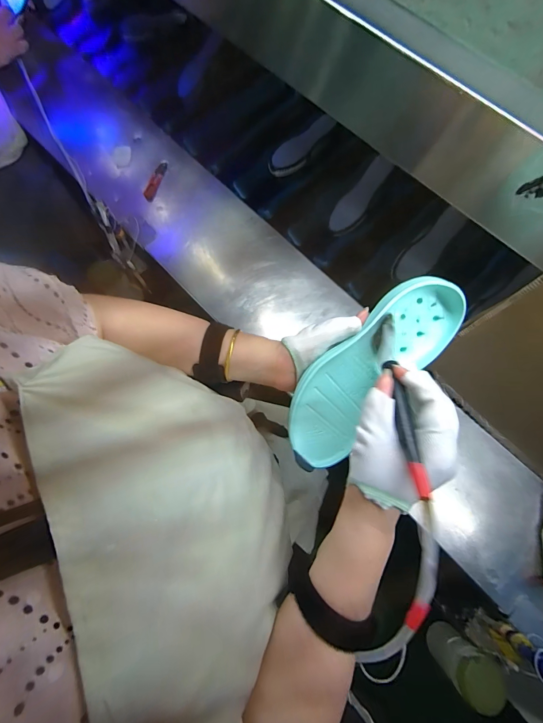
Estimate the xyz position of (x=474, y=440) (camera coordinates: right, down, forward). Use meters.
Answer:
(0.368, 0.142, 0.568)

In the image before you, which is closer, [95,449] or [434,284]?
[95,449]

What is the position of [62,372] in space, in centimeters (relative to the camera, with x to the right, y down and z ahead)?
(-13.0, 0.6, 20.1)

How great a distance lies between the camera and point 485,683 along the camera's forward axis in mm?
497

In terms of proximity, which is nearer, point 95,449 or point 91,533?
point 91,533

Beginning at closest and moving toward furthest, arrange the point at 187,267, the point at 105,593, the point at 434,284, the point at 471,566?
1. the point at 105,593
2. the point at 434,284
3. the point at 471,566
4. the point at 187,267

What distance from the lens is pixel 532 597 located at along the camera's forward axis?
19.94 inches

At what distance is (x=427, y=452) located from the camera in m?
0.23

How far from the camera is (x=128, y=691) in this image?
14.8 cm

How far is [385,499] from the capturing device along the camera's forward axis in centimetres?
23.8

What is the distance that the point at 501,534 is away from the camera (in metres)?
0.54

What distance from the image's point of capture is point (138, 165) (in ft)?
2.45

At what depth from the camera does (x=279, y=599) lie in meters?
0.28

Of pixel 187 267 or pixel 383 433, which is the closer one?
pixel 383 433

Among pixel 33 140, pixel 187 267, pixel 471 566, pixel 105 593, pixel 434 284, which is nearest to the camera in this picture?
pixel 105 593

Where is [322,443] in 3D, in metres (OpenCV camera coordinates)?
(0.053, 0.084, 0.328)

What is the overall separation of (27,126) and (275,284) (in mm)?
780

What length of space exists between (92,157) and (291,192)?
482 mm

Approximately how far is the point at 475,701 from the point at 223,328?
68.7cm

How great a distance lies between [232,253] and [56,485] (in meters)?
0.61

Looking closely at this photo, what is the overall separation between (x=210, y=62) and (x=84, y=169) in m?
0.45

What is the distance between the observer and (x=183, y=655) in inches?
6.58

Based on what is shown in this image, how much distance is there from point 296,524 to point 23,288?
408mm
